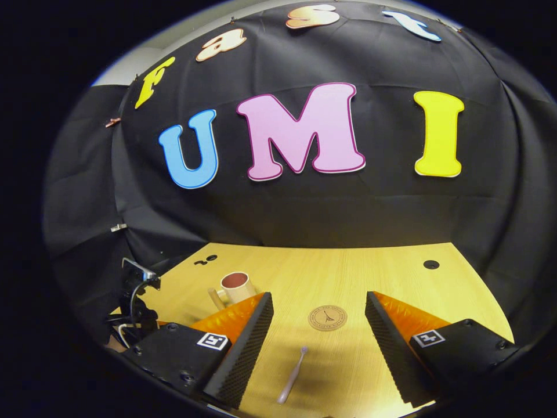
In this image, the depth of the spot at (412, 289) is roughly 33.5cm.
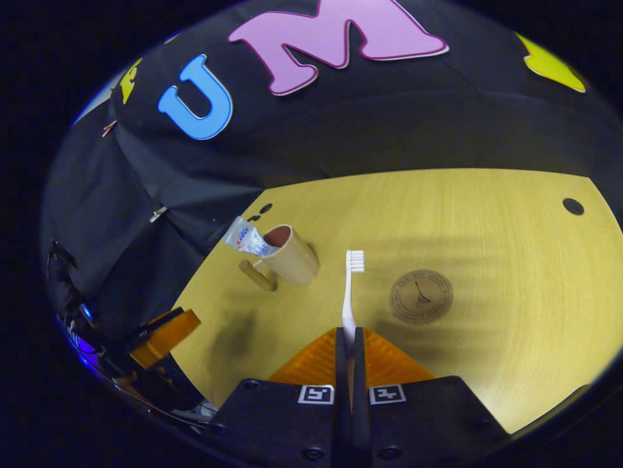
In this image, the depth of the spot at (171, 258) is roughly 91.6cm.
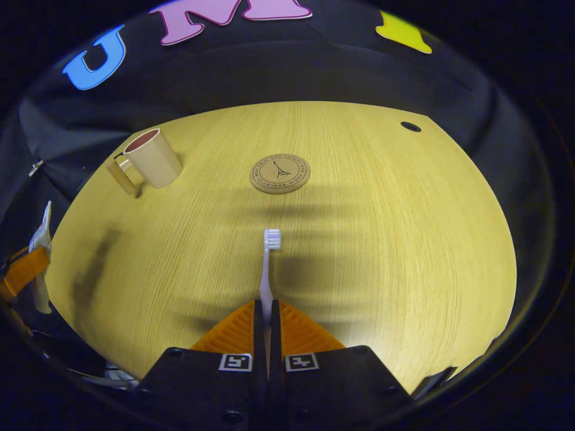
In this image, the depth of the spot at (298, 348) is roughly 7.9cm.
